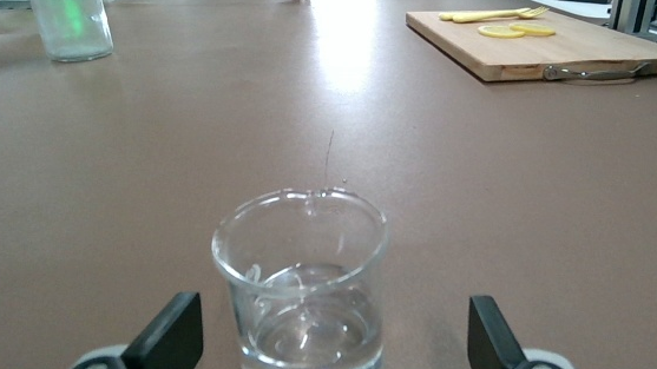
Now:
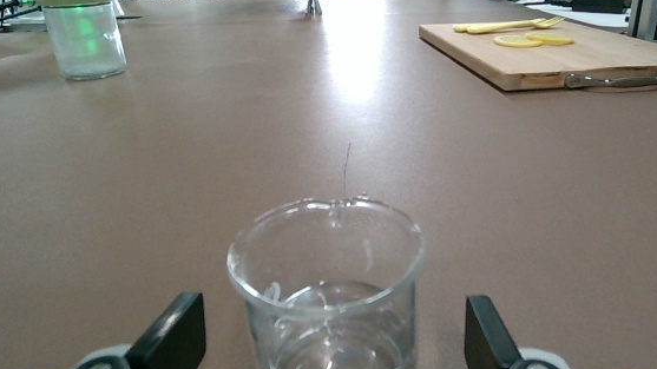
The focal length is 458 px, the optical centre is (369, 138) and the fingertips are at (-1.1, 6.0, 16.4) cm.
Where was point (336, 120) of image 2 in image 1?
[321, 108]
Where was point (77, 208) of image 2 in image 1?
[68, 191]
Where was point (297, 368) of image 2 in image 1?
[277, 342]
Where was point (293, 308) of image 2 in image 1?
[271, 287]
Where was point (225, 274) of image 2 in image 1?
[210, 257]
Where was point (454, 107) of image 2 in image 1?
[435, 97]
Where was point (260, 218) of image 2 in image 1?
[241, 207]
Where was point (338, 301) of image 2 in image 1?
[312, 281]
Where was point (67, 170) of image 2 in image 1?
[57, 153]
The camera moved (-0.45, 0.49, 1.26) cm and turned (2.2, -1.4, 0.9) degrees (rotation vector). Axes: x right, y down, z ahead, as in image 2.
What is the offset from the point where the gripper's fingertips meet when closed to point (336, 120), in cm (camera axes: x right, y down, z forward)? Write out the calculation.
Match in image 1: (321, 108)
Lens distortion: small
Without the rotation = (321, 108) rotated by (-2.2, 1.4, -0.9) degrees = (332, 126)
Shift in y = 126 - 120 = 6 px, too small to triangulate
Depth ≈ 37.5 cm
Right of the camera = (x - centre x) × depth / focal length = (336 - 369) × 37.5 / 458 = -2.7 cm
Down from the camera = (y - centre y) × depth / focal length = (120 - 138) × 37.5 / 458 = -1.5 cm
Offset = (right, down, depth) - fingertips = (-2.7, -1.5, 37.5) - (-1.1, 6.0, 16.4) = (-1.6, -7.5, 21.1) cm
Between the fingers? no
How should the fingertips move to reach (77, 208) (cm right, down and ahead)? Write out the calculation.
Match in image 1: (68, 191)
Lens distortion: small
Without the rotation = (68, 191) rotated by (-2.2, 1.4, -0.9) degrees = (83, 213)
Shift in x = 83 - 77 = 6 px, too small to triangulate
Depth ≈ 25.1 cm
Right of the camera ≈ -16.2 cm
Down from the camera ≈ 3.9 cm
Offset = (right, down, depth) - fingertips = (-16.2, 3.9, 25.1) - (-1.1, 6.0, 16.4) = (-15.1, -2.1, 8.7) cm
Between the fingers? no
